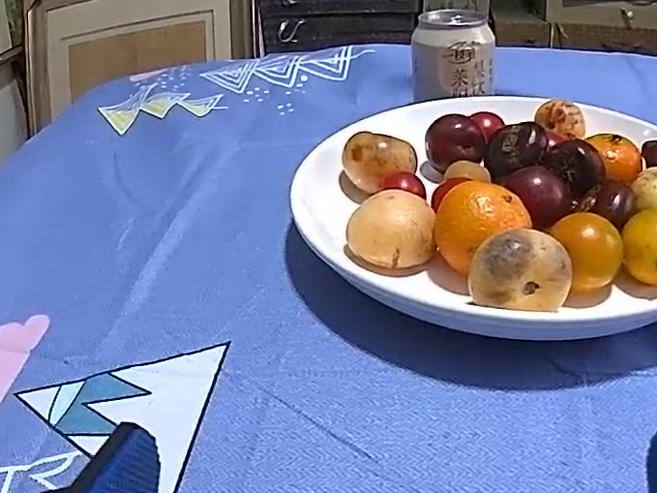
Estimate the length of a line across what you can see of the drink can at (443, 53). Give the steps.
Real size: about 6.3 cm
Opposite edges: (411, 55), (495, 52)
Size in the image = sqrt((495 - 411)^2 + (55 - 52)^2) = 84 px
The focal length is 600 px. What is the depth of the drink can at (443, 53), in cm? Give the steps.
Depth = focal length * real size / size in the image = 600 * 6.3 / 84 = 45.0 cm
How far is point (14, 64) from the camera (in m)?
1.288
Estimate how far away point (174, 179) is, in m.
0.411
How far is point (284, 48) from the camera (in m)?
1.399
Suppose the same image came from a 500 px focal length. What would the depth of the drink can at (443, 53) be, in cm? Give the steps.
Depth = focal length * real size / size in the image = 500 * 6.3 / 84 = 37.5 cm
